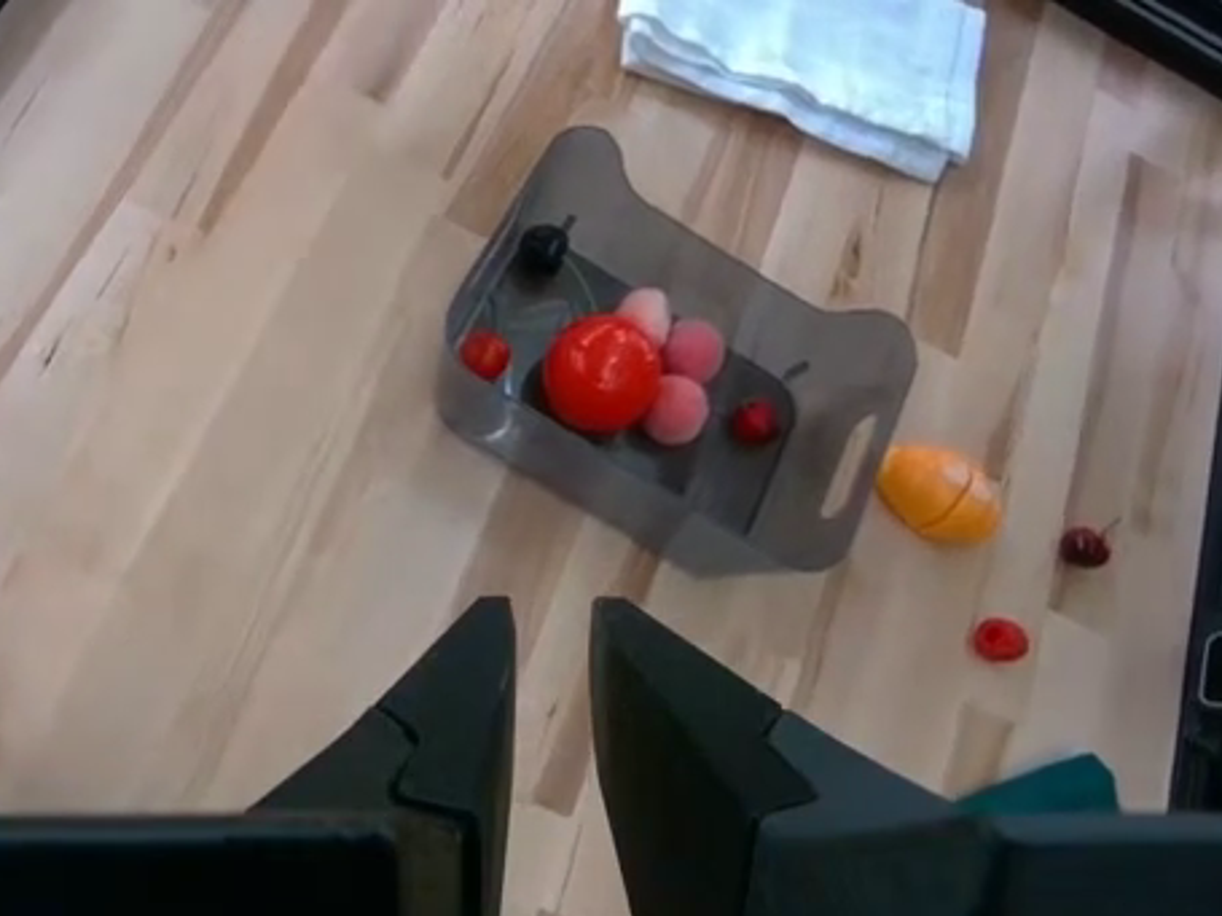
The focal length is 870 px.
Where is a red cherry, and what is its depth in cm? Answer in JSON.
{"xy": [495, 353], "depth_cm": 41.8}
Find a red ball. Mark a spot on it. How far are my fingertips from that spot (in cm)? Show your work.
Where the fingertips would meet: pixel (567, 643), depth ≈ 11.0 cm
Red ball: pixel (602, 358), depth ≈ 40.2 cm
Ahead = object depth − fingertip depth = 40.2 − 11.0 = 29.2 cm
Right of the fingertips ≈ 4.3 cm
Down from the fingertips ≈ -8.0 cm
Total distance = √(ahead² + right² + down²) = √(29.2² + 4.3² + (-8.0)²) = 30.6 cm
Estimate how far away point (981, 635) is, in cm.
45.7
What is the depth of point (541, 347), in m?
0.44
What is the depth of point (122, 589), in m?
0.37
